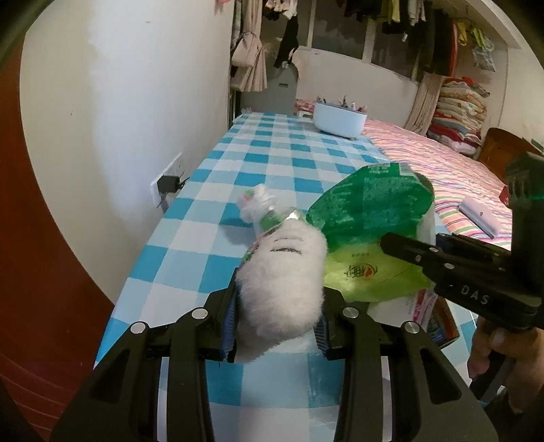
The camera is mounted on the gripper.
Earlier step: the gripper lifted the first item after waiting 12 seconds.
Check whether the white tub at (340, 119) lies at a greater depth than the blue checked tablecloth at (272, 160). Reply YES or NO. Answer: YES
If you measured straight from the white fluffy wad at (282, 272) to the spot at (442, 170) with a ruler, what would you get in mm? No need to be exact. Use a full sentence. Answer: The straight-line distance between the white fluffy wad at (282, 272) and the spot at (442, 170) is 939 mm.
Depth to the spot at (442, 170), please. Report lengths in mm. No need to be exact. Use a full sentence. Answer: From the look of it, the spot at (442, 170) is 647 mm from the camera.
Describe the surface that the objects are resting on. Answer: A blue-and-white checked cloth.
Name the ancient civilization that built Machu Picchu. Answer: Machu Picchu was built by the Inca civilization.
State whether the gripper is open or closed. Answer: The gripper is partly closed around a white, fluffy-looking wad.
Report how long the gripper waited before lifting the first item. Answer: The gripper waited 12 seconds before lifting the first item.
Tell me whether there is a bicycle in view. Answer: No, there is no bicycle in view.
